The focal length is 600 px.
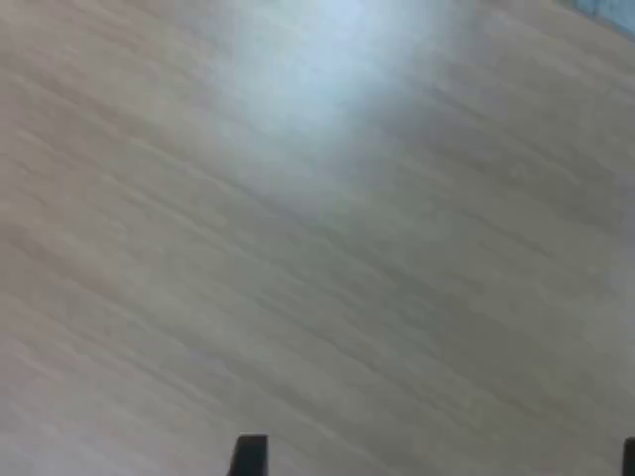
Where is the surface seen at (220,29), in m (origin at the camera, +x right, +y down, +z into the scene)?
(-0.045, -0.100, 0.289)

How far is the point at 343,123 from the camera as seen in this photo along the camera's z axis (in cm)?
28.6

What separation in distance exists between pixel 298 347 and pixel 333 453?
0.185ft

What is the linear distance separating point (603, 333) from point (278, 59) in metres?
0.196

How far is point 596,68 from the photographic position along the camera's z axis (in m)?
0.266

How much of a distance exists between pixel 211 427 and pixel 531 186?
19.7 centimetres

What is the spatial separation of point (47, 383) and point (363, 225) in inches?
7.41

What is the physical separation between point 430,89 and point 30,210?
0.687 feet

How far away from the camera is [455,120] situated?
27.8 centimetres

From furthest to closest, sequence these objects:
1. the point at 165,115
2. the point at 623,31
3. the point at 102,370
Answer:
the point at 102,370 > the point at 165,115 > the point at 623,31

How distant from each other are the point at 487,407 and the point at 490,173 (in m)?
0.111

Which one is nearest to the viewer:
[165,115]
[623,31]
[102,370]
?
[623,31]

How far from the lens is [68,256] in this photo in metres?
0.315

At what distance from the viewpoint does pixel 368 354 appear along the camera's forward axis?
0.972ft

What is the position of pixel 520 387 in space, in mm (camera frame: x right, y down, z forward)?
(96, 69, 287)

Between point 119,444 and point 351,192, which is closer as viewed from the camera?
point 351,192

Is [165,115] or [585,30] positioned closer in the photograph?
[585,30]

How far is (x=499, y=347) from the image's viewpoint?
286 millimetres

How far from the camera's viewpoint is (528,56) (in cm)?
27.0

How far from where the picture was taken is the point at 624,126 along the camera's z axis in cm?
26.7

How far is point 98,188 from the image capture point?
12.13 inches

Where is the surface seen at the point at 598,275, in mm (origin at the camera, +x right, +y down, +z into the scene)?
(127, 16, 276)
